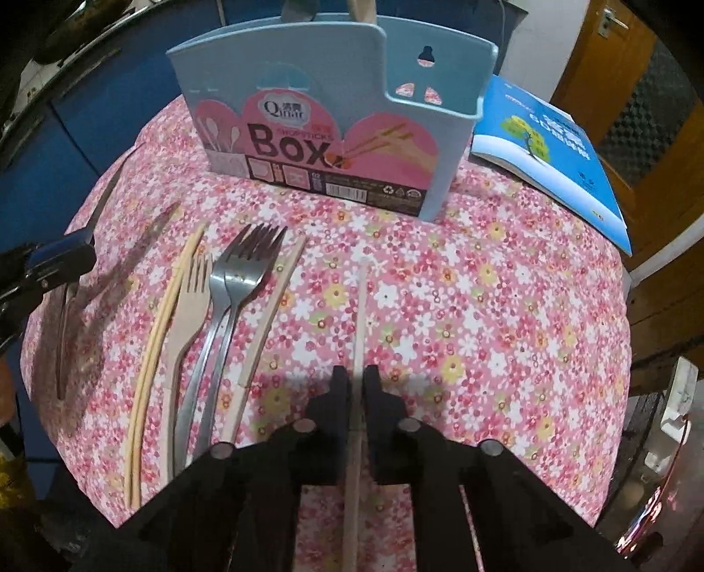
Operator: How far does the camera sit from the blue box at pixel column 335, row 126? Reply in plain English.
Robot: The blue box at pixel column 335, row 126 sits 113 mm from the camera.
Operator: Of the wooden fork at pixel column 189, row 304 and the blue book at pixel column 555, row 150, which is a longer way from the camera? Reply in plain English.
Robot: In terms of distance to the camera, between the wooden fork at pixel column 189, row 304 and the blue book at pixel column 555, row 150 the larger belongs to the blue book.
Operator: How far from the wooden fork at pixel column 189, row 304 is the blue book at pixel column 555, row 150? Reply in plain English.
Robot: The estimated distance from the wooden fork at pixel column 189, row 304 to the blue book at pixel column 555, row 150 is 357 mm.
Operator: How far is the pale chopstick at pixel column 360, row 308 from where the picture was taken? Reply in plain English.
Robot: Along the camera's viewing axis, the pale chopstick at pixel column 360, row 308 is 136 mm out.
Operator: Work out how far the bench at pixel column 485, row 308 is from the camera's viewpoint. Reply in plain English.
Robot: The z-distance from the camera to the bench at pixel column 485, row 308 is 136 mm.
Operator: What distance is the point at column 516, row 182 from the camera at? Reply in plain English.
Robot: The distance between the lens and the point at column 516, row 182 is 174 mm.
Operator: How far back from the lens is the point at column 493, row 227? Reply in plain English.
Robot: The point at column 493, row 227 lies at roughly 172 mm from the camera.
